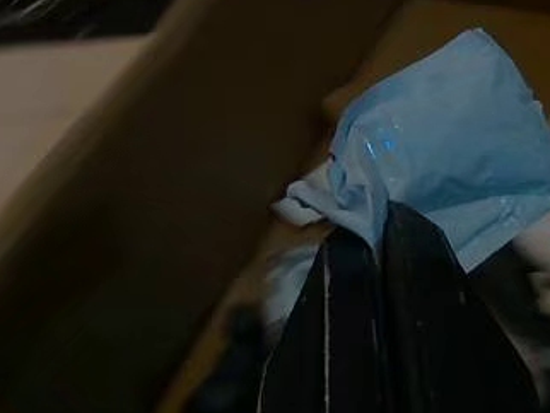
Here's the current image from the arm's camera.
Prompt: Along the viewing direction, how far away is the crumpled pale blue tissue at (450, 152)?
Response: Approximately 11.8 cm.

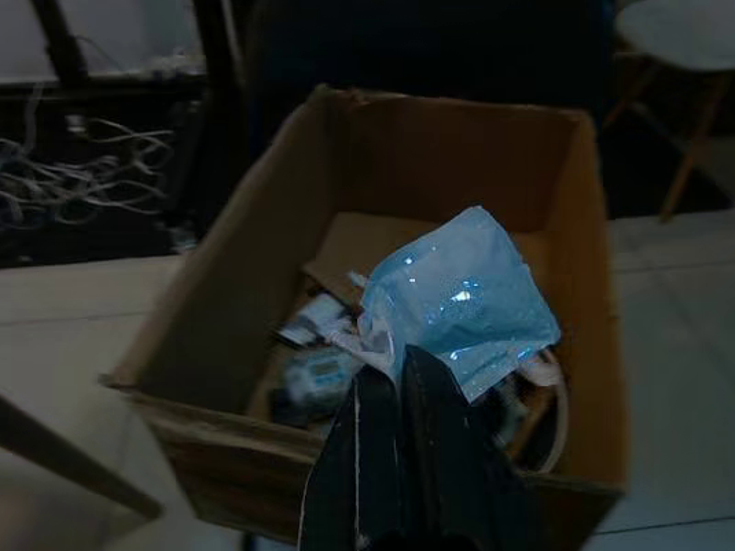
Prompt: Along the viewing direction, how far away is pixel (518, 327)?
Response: Approximately 13.1 cm.

